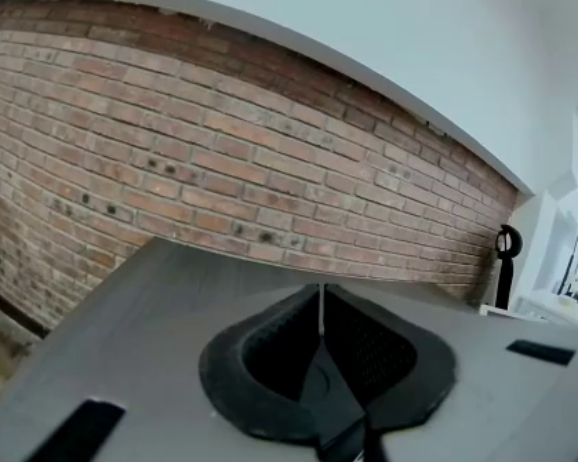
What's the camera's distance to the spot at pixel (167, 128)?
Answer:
20.5 in
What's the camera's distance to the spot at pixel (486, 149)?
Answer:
23.3 in
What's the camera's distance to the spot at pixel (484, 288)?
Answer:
42.3 in
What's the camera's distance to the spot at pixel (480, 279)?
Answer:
40.2 in
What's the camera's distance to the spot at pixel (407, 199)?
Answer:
28.7 in
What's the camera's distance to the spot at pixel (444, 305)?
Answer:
26.8 in
